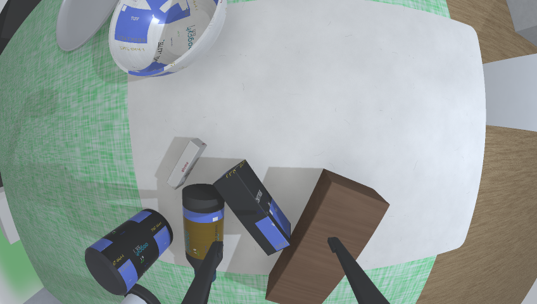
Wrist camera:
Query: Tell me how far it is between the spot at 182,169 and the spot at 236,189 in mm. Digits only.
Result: 75
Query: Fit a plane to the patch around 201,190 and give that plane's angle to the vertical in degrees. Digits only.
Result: 0
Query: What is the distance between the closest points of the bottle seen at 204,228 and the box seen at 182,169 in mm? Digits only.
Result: 9
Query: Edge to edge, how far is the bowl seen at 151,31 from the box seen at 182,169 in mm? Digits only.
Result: 73
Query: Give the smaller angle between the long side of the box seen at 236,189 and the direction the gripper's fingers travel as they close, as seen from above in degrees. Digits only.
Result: 56
